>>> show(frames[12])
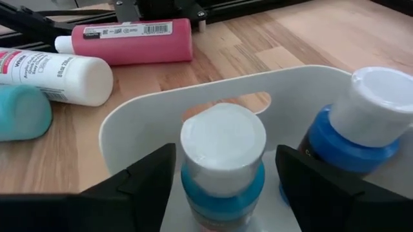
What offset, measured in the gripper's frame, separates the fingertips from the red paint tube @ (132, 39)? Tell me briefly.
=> Move 10 centimetres left, 5 centimetres up and 16 centimetres forward.
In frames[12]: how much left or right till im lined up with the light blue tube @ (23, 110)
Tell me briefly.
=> 17 centimetres left.
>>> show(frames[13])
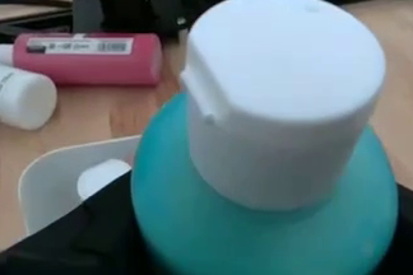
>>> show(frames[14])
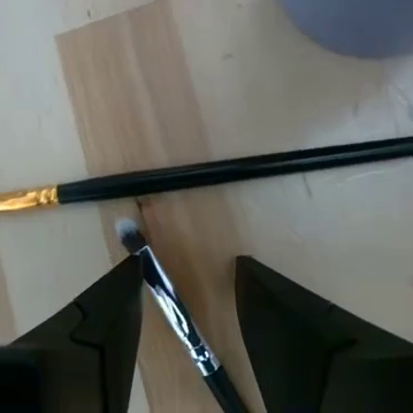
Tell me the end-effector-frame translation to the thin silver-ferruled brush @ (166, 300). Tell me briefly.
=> You'd move 1 centimetre left, 0 centimetres down and 1 centimetre back.
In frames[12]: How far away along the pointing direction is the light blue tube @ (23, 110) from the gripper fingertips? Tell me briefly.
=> Looks like 7 centimetres.
